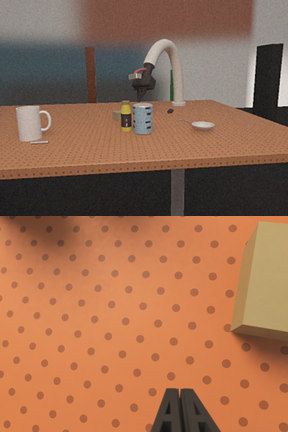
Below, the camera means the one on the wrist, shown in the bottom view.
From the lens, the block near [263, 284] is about 14.2 centimeters away.
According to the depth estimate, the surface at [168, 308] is 19.2 centimeters from the camera.
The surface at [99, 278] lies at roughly 20.5 centimeters from the camera.
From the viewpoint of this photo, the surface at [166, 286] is 19.5 centimeters away.
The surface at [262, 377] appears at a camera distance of 17.4 centimeters.
